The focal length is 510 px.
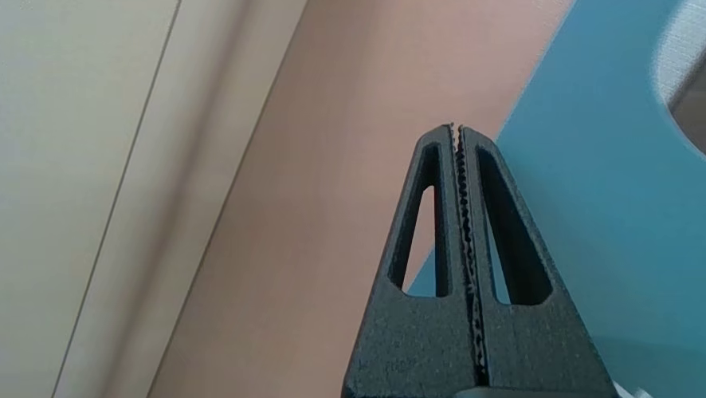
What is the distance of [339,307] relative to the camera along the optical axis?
352 millimetres

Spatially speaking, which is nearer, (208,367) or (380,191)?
(380,191)

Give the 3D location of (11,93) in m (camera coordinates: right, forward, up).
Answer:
(-0.237, 0.377, 0.074)

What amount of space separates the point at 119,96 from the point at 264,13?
13.0 cm

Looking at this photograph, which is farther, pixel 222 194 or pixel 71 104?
pixel 222 194

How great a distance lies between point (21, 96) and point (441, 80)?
0.981ft

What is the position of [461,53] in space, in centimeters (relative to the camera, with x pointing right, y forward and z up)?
(6.1, 27.6, 8.1)

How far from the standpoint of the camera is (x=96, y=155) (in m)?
0.431

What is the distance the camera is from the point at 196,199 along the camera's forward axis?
0.509 meters

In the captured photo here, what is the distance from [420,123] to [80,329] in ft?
1.354

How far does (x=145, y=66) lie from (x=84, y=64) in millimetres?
39

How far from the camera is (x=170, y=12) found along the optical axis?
37.9cm

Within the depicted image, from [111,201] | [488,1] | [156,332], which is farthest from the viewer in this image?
[156,332]

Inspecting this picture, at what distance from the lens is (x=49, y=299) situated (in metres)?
0.493

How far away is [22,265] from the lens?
0.461 meters

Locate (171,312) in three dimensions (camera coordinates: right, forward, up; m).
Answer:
(-0.194, 0.584, -0.121)

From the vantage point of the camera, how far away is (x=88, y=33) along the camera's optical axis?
369mm

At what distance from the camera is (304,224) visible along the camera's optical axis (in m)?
0.405

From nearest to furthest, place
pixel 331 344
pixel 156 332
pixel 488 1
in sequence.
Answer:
pixel 488 1 → pixel 331 344 → pixel 156 332

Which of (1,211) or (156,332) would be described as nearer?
(1,211)

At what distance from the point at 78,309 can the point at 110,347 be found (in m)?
0.066

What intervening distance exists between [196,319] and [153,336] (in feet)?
0.198

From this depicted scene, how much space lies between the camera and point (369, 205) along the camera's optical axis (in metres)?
0.335
